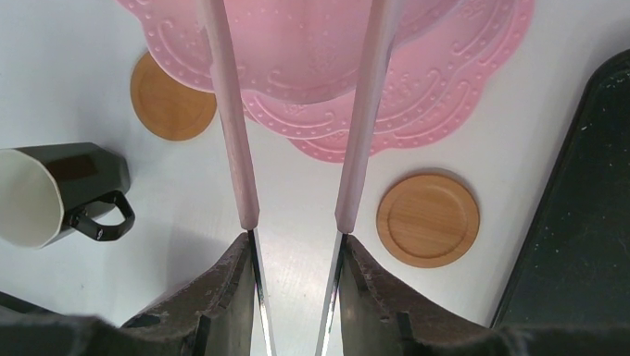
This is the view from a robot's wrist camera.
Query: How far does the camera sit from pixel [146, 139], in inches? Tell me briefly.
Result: Along the camera's viewing axis, pixel [146, 139] is 15.8 in out.
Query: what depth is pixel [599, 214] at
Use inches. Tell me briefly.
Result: Pixel [599, 214] sits 13.4 in from the camera.
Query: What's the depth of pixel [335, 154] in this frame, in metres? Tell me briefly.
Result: The estimated depth of pixel [335, 154] from the camera is 0.353 m.
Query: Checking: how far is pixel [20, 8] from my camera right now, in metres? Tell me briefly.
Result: The z-distance from the camera to pixel [20, 8] is 0.396 m.
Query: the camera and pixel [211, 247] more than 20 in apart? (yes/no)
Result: no
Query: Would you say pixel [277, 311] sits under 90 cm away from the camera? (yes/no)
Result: yes
